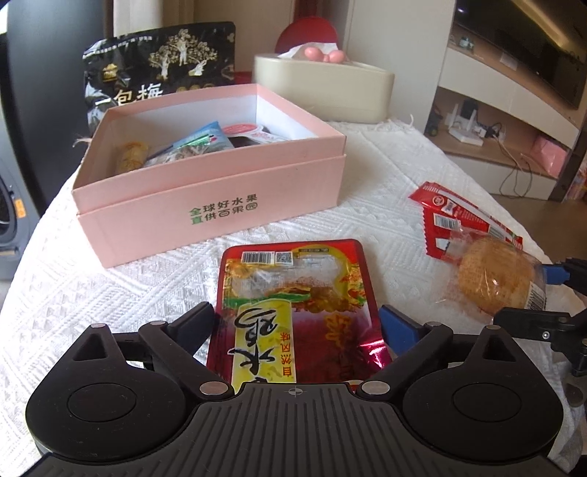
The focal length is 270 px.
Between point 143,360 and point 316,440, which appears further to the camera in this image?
point 143,360

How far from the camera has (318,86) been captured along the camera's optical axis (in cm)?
36.1

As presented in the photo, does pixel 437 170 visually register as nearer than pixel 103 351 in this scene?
No

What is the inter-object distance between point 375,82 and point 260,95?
7.79 inches

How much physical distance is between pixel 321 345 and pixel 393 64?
3.530 ft

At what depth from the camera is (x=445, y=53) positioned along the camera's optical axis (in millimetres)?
801

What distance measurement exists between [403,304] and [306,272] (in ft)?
0.232

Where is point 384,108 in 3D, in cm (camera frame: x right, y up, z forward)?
(15.4, 22.9, 41.1)

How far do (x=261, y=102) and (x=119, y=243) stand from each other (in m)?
0.247

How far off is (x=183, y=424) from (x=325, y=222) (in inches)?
7.52

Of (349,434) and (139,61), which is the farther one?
(139,61)

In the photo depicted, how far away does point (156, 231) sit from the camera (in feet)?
0.552

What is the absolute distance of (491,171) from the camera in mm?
1289

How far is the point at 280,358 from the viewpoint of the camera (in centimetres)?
11.8

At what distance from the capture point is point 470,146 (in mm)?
1287

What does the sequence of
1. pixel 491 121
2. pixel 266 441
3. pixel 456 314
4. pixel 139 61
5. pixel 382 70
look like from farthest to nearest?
pixel 491 121 → pixel 382 70 → pixel 139 61 → pixel 456 314 → pixel 266 441

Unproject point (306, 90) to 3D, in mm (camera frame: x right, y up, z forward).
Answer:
(19, 224, 364)

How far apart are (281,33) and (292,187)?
2.200ft

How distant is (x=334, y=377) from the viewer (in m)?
0.119

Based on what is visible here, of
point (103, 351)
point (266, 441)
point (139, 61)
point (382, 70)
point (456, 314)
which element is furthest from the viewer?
point (382, 70)

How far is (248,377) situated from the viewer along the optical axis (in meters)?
0.112

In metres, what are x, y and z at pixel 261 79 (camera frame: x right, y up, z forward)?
(-0.048, 0.241, 0.356)

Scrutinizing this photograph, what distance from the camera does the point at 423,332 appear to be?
0.308ft
